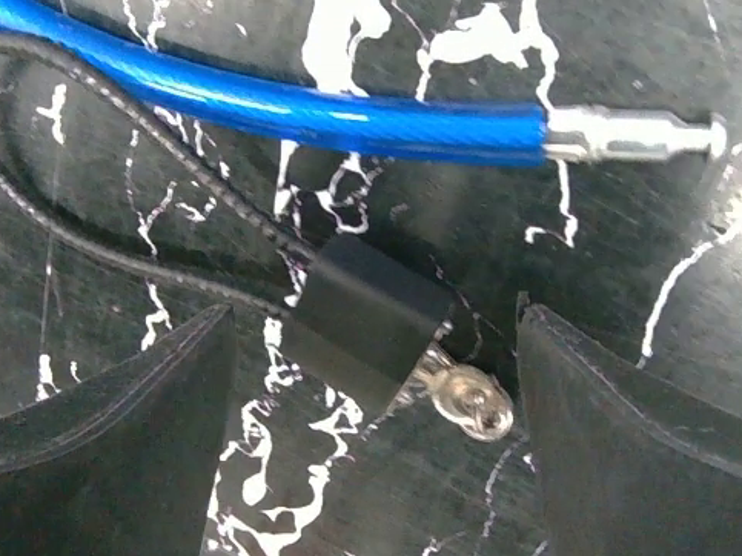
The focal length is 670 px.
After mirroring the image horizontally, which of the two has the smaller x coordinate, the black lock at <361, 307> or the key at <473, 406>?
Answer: the key
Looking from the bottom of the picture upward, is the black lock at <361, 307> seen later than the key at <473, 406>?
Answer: yes
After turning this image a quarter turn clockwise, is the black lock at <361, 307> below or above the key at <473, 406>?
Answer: above
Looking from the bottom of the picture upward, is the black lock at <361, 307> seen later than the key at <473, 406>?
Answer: yes
